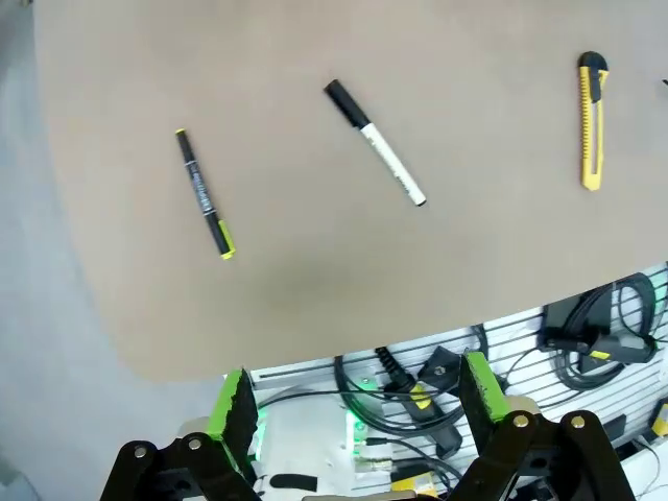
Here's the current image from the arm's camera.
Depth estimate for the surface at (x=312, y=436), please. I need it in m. 0.489m
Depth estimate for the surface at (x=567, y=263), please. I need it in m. 0.350m
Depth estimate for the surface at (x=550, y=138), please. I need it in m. 0.316m
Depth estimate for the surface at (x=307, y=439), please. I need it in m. 0.480m
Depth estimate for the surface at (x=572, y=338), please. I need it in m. 0.498m
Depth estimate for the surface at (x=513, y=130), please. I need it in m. 0.317m
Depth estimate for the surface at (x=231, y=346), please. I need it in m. 0.394m
